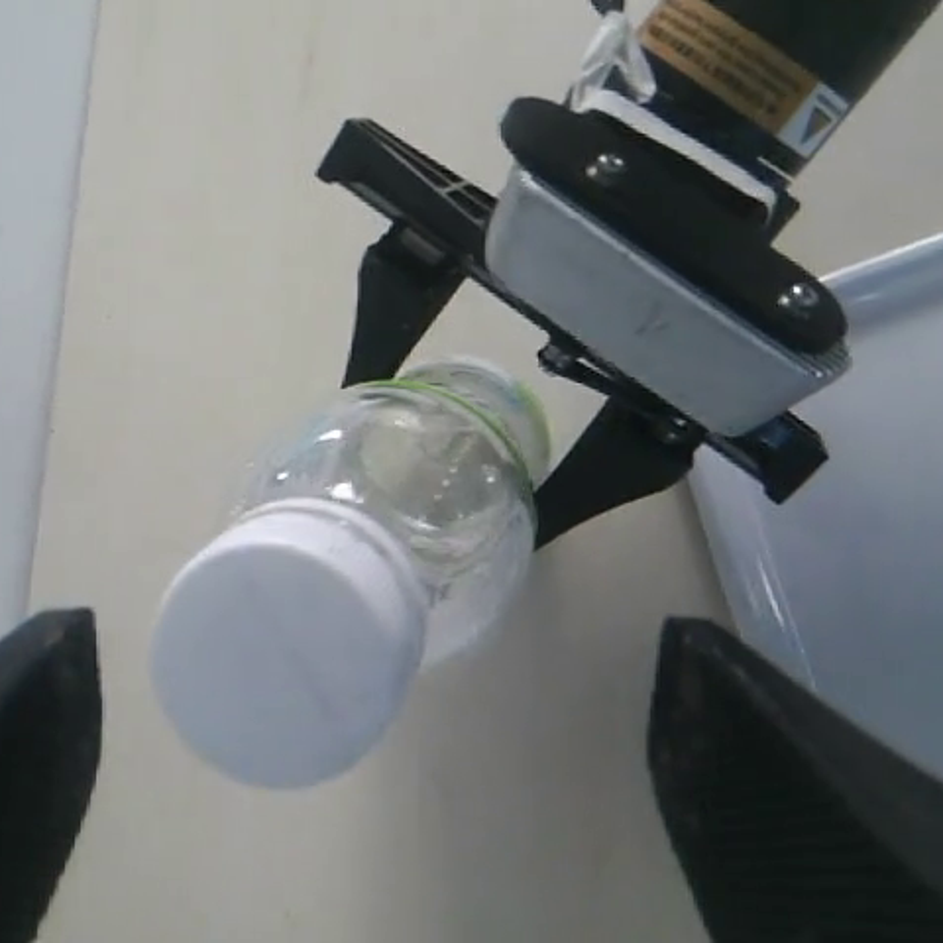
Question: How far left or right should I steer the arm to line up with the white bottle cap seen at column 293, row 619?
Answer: 1.3 centimetres to the left, more or less.

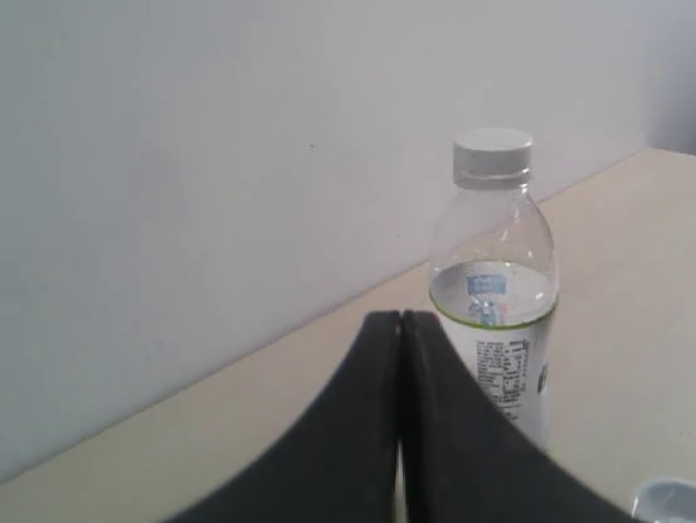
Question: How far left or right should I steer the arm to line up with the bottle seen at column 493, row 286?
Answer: 4.6 centimetres to the right, more or less.

